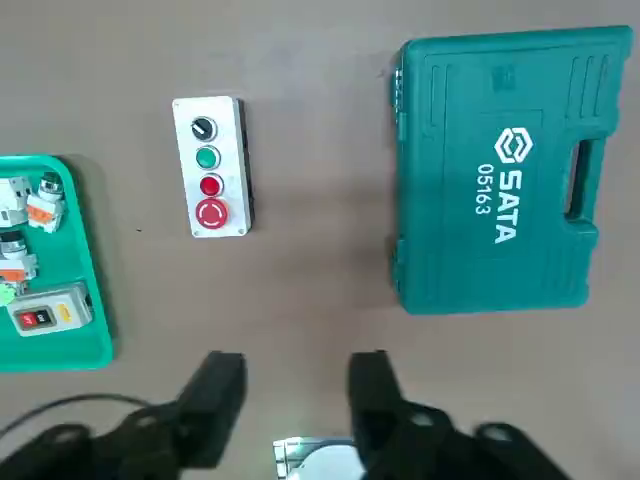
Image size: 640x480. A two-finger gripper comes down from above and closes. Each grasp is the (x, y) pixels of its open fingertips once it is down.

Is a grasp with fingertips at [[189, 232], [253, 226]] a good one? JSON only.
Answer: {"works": false, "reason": "off_balance"}

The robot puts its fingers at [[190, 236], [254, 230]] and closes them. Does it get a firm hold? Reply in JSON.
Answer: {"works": false, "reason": "off_balance"}

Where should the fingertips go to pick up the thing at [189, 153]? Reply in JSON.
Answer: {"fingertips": [[181, 173], [251, 182]]}

